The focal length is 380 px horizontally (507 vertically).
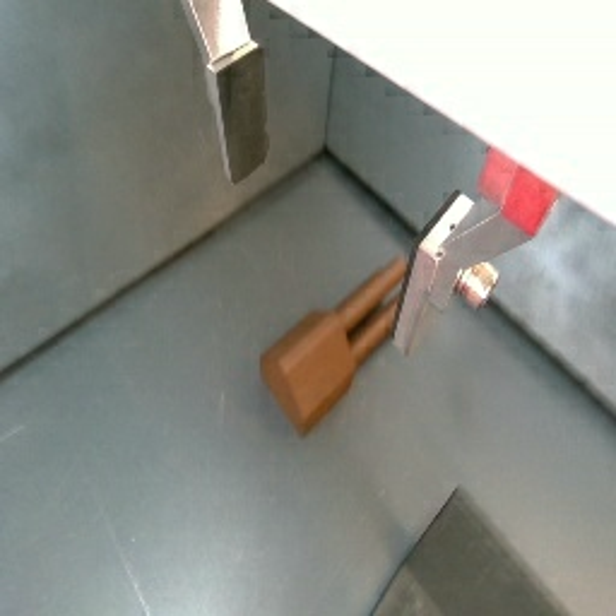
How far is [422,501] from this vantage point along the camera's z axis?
206 mm

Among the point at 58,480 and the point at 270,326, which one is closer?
the point at 58,480

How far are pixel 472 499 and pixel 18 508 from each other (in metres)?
0.242

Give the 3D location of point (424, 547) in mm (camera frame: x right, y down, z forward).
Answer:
(59, 86, 179)

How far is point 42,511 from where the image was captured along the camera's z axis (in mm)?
191

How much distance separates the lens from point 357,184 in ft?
1.064

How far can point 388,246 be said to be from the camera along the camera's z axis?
29.3 cm

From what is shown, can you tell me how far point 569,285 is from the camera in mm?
241

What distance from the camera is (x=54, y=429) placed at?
21.1 centimetres

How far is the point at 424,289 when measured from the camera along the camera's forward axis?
113 millimetres

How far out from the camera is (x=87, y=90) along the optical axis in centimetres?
22.9

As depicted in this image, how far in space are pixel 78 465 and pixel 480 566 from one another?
206 millimetres

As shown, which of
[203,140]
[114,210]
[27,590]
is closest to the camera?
[27,590]

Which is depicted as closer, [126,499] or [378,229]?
[126,499]

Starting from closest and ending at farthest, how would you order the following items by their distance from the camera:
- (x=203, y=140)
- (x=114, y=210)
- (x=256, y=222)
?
(x=114, y=210) → (x=203, y=140) → (x=256, y=222)

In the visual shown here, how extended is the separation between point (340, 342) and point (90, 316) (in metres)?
0.165

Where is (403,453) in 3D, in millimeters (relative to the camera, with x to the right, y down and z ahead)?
(59, 64, 218)

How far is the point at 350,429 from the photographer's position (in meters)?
0.222

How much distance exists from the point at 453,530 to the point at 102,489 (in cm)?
17.8

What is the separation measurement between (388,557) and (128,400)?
160 millimetres

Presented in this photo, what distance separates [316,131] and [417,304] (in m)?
0.237

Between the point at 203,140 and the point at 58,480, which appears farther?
the point at 203,140

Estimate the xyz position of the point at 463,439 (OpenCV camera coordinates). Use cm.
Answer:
(9.7, 5.9, 22.4)
